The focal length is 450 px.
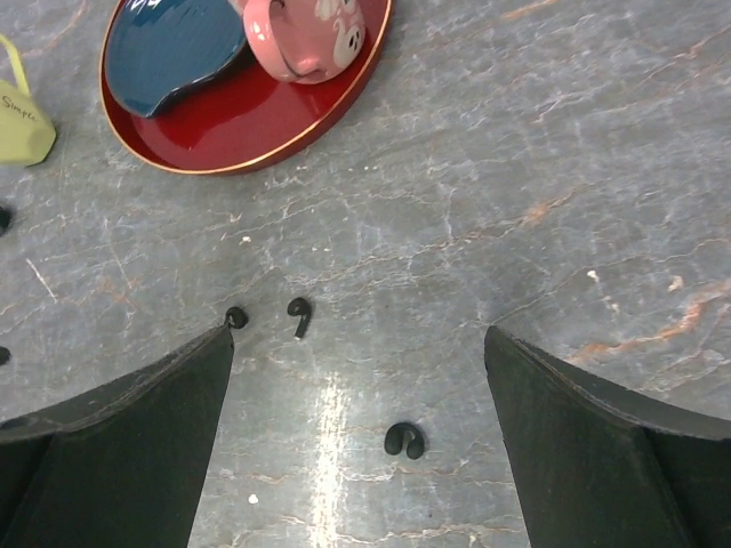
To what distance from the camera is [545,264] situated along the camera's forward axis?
304 millimetres

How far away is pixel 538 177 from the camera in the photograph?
319 millimetres

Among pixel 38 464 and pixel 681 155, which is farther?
pixel 681 155

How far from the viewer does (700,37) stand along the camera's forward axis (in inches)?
12.11

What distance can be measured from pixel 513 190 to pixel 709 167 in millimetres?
123

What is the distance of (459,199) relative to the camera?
332mm

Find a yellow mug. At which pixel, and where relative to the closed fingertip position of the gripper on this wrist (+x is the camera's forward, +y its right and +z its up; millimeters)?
(17, 109), offset (280, -334, 182)

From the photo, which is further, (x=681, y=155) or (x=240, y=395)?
(x=240, y=395)

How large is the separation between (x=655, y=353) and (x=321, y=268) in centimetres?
23.4

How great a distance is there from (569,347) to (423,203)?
0.14 m

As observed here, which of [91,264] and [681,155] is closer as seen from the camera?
[681,155]

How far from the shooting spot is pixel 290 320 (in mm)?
350

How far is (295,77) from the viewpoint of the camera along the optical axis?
31.1 cm

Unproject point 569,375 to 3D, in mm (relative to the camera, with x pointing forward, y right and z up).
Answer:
(99, 46, -22)

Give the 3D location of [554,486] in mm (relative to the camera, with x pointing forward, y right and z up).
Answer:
(97, 42, -46)

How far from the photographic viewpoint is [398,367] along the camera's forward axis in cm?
31.8

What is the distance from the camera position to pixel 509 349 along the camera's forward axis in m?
0.12

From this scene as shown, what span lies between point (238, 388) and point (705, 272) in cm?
33.4
